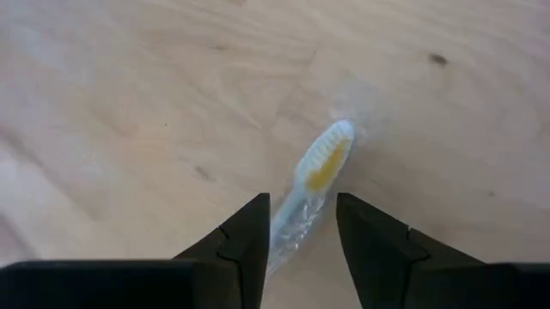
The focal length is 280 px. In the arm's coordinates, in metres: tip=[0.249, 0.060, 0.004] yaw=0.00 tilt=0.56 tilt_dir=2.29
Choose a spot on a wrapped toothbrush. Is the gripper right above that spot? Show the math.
Wrapped toothbrush: at (310, 193)
Where the gripper would land: (312, 200)
Offset right in the image ≈ -0.001 m
Offset up in the image ≈ 0.003 m
Image right, in the arm's axes = (cos(yaw), sin(yaw)) = (cos(0.00), sin(0.00)) = (1.000, 0.000)
Image up, in the arm's axes = (-sin(yaw), cos(yaw)) = (0.000, 1.000)
Move = offset right * image right + offset up * image up = -0.001 * (1.000, 0.000) + 0.003 * (0.000, 1.000) = (-0.001, 0.003) m
Target = tip + move = (0.249, 0.060) + (-0.001, 0.003) = (0.248, 0.063) m
Distance to move = sqrt((-0.001)^2 + 0.003^2) = 0.003 m
Lined up (within 0.02 m)? 0.003 < 0.02, so yes
